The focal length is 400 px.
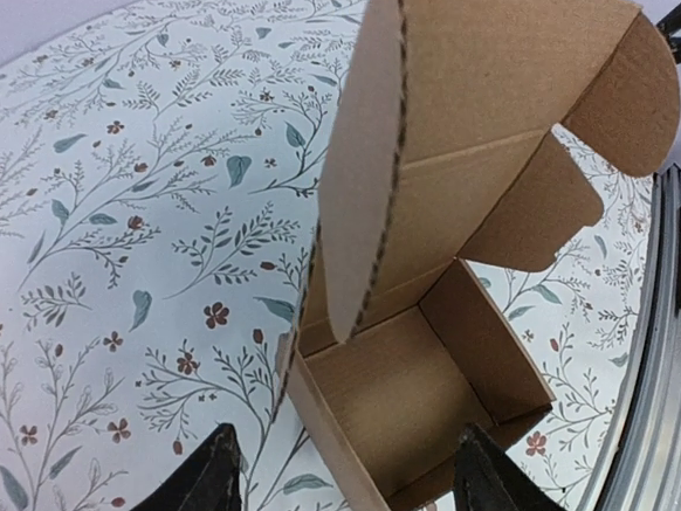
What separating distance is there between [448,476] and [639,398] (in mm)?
222

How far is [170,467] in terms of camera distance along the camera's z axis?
0.186 metres

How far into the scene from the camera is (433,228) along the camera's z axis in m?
0.158

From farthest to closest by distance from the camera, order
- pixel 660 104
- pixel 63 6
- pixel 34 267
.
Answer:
pixel 63 6 > pixel 34 267 > pixel 660 104

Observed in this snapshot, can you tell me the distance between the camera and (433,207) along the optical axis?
13.8cm

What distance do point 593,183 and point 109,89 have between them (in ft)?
1.736

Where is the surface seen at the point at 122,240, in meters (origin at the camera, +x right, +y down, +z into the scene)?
(-0.152, -0.010, 0.250)

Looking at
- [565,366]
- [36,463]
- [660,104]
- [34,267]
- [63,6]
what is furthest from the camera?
[63,6]

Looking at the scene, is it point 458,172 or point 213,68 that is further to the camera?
point 213,68

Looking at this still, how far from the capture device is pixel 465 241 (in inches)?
7.95

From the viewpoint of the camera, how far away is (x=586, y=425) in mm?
240

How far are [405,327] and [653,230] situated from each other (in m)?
0.366

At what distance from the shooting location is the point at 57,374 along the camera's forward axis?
19.5 cm

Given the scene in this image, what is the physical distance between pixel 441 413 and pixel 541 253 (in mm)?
116

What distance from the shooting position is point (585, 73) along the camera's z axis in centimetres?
10.4

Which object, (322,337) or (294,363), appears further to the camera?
(322,337)

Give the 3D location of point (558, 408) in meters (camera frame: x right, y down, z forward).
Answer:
(0.156, 0.112, 0.243)

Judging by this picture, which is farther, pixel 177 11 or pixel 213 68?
pixel 177 11

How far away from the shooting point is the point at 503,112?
102 mm

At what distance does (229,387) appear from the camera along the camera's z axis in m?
0.217

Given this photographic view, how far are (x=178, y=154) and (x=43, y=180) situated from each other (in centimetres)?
11.9

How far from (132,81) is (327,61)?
0.208 metres

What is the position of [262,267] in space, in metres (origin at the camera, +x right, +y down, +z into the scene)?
(-0.052, 0.008, 0.261)
